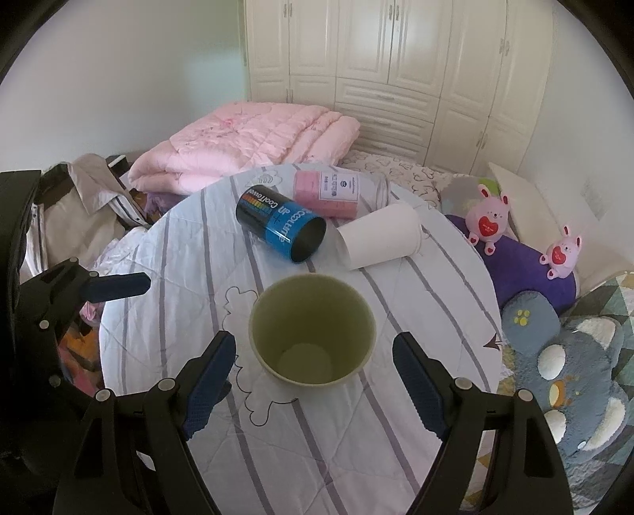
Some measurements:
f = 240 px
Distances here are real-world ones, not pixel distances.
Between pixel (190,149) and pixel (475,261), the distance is 109.2 cm.
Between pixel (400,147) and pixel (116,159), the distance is 235.6 cm.
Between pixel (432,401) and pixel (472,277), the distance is 28.7 cm.
